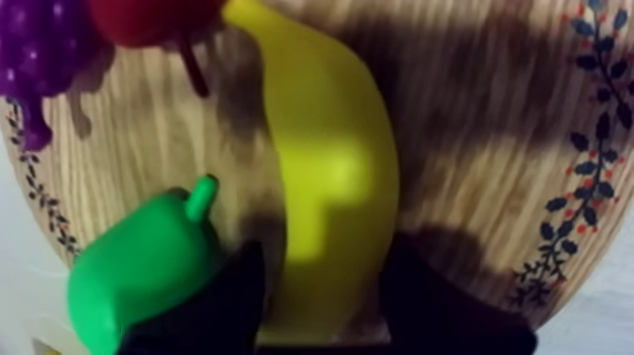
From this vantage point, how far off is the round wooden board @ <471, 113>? Approximately 4.8in.
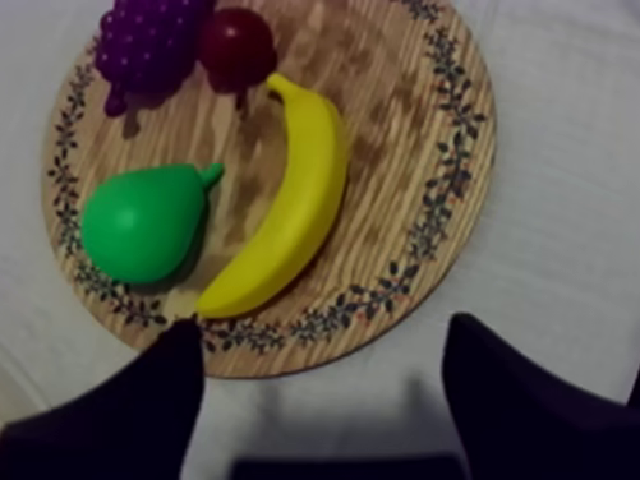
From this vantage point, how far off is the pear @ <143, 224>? Approximately 10.9in.
